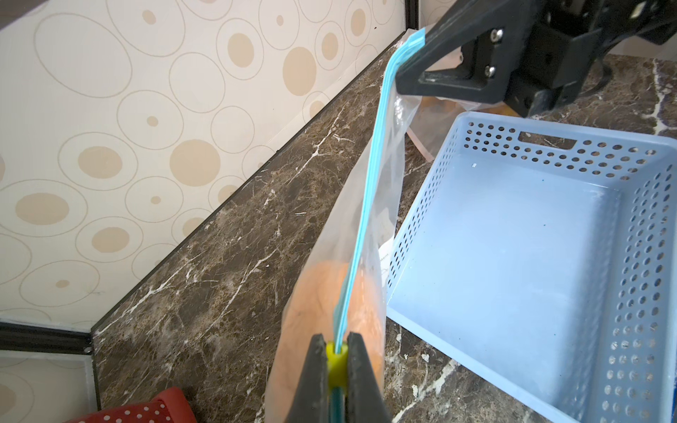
Query: Let me check the distance from point (x=306, y=166) to the little yellow slider at (x=337, y=360). Use cm.
Result: roughly 51.5 centimetres
Query: What distance separates the little yellow slider at (x=337, y=360) from the camera, in cm?
Result: roughly 8.1 centimetres
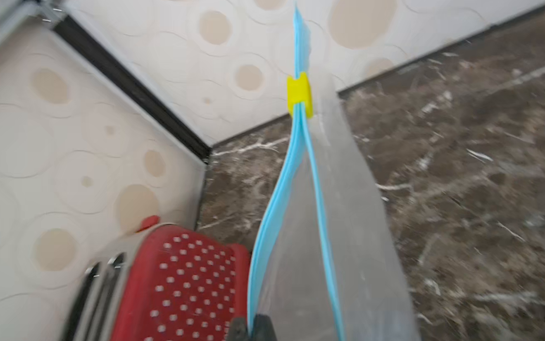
Query: Let me check the distance from point (x=206, y=10) to point (x=418, y=61). Use cm.
Result: roughly 37.3 centimetres
Query: What distance separates point (x=455, y=93) from the camera, in cm?
Result: roughly 42.9 centimetres
